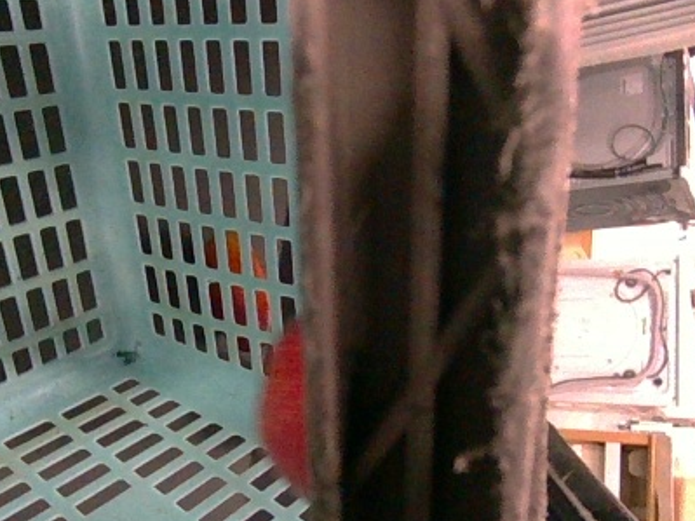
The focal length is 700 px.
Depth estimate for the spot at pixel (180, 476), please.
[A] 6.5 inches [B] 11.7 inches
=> [B] 11.7 inches
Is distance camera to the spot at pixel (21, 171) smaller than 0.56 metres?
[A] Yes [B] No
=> [A] Yes
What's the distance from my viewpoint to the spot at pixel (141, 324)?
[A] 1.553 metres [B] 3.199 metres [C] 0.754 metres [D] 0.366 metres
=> [D] 0.366 metres
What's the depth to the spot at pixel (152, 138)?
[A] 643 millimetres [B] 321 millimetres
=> [B] 321 millimetres
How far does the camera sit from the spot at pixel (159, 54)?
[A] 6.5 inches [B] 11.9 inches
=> [B] 11.9 inches
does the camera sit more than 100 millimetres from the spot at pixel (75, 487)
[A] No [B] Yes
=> [B] Yes
